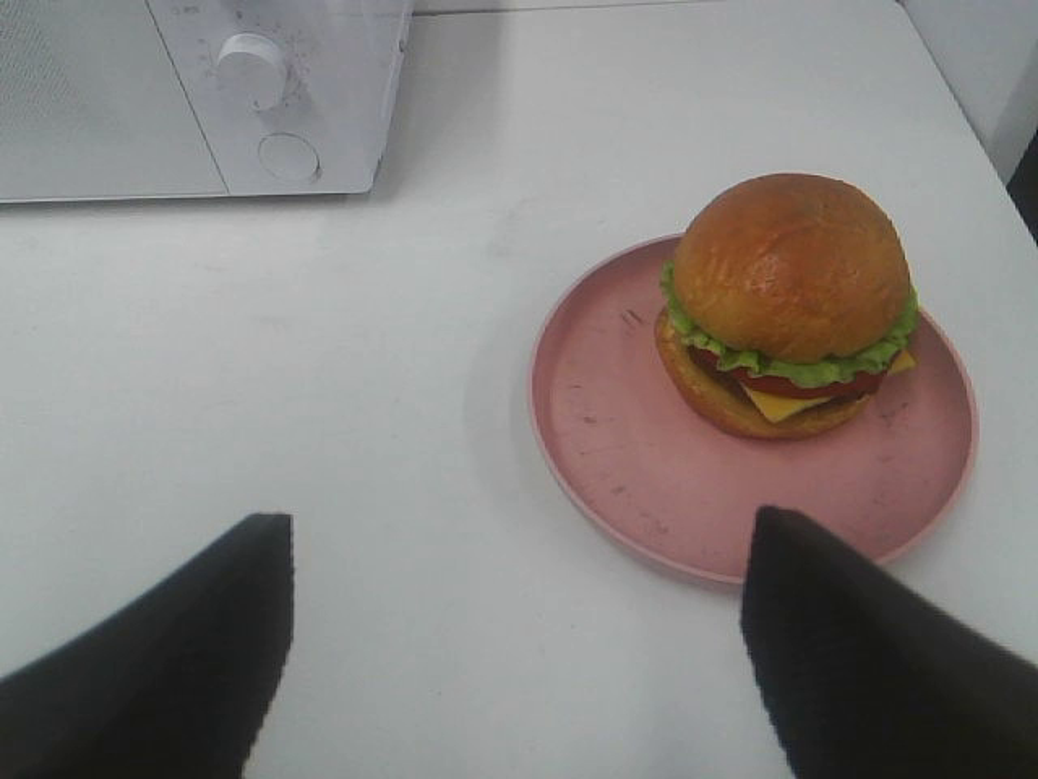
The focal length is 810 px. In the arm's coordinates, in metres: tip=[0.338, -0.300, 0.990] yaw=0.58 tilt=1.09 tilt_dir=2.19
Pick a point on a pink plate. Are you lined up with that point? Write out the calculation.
Pink plate: pixel (649, 440)
Spot straight below the gripper: below the picture
Error right in the picture ≈ 0.054 m
Error up in the picture ≈ 0.175 m
Picture right, in the arm's axes = (cos(yaw), sin(yaw)) = (cos(0.58), sin(0.58)) = (0.836, 0.548)
Picture up, in the arm's axes = (-sin(yaw), cos(yaw)) = (-0.548, 0.836)
Move = error right × picture right + error up × picture up = 0.054 × (0.836, 0.548) + 0.175 × (-0.548, 0.836) = (-0.051, 0.176) m
New position = tip + move = (0.338, -0.300) + (-0.051, 0.176) = (0.287, -0.124) m
Length of the move = √((-0.051)² + 0.176²) = 0.183 m
Lined up (within 0.02 m)? 0.183 ≥ 0.02, so no
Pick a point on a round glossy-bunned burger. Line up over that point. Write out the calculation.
Round glossy-bunned burger: pixel (793, 276)
Spot straight below the gripper: below the picture
Error right in the picture ≈ 0.106 m
Error up in the picture ≈ 0.186 m
Picture right, in the arm's axes = (cos(yaw), sin(yaw)) = (cos(0.58), sin(0.58)) = (0.836, 0.548)
Picture up, in the arm's axes = (-sin(yaw), cos(yaw)) = (-0.548, 0.836)
Move = error right × picture right + error up × picture up = 0.106 × (0.836, 0.548) + 0.186 × (-0.548, 0.836) = (-0.013, 0.214) m
New position = tip + move = (0.338, -0.300) + (-0.013, 0.214) = (0.325, -0.086) m
Length of the move = √((-0.013)² + 0.214²) = 0.214 m
Lined up to begin with (within 0.02 m)? 0.214 ≥ 0.02, so no
